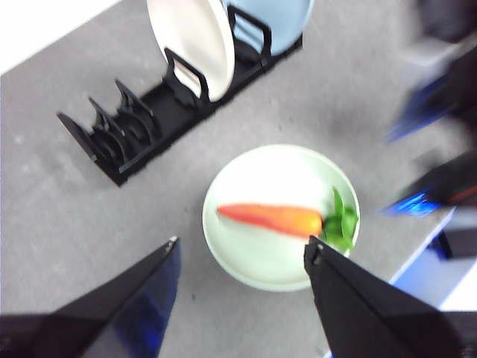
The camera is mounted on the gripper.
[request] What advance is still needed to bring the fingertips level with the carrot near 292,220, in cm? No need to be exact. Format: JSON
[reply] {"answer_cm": 26}
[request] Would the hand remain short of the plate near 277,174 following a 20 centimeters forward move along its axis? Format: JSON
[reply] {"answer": true}
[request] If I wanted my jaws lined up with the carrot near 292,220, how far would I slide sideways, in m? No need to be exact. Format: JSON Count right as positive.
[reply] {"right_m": 0.06}
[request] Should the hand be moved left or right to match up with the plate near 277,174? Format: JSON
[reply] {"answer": "right"}
